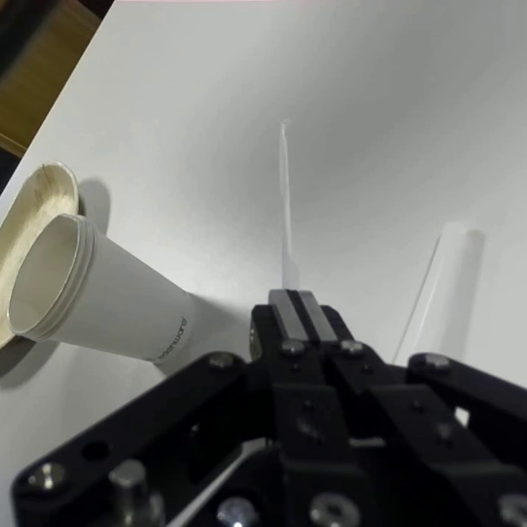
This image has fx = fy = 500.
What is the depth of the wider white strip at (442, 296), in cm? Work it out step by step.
True size ~ 2.2 cm
Edge pixels: (420, 288), (472, 308)
Size in the image = sqrt((472 - 420)**2 + (308 - 288)**2) = 56 px
Depth = focal length * true size / size in the image = 500 * 2.2 / 56 = 19.6 cm
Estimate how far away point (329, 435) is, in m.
0.088
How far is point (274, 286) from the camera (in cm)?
29.2
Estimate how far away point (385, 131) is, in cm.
27.8
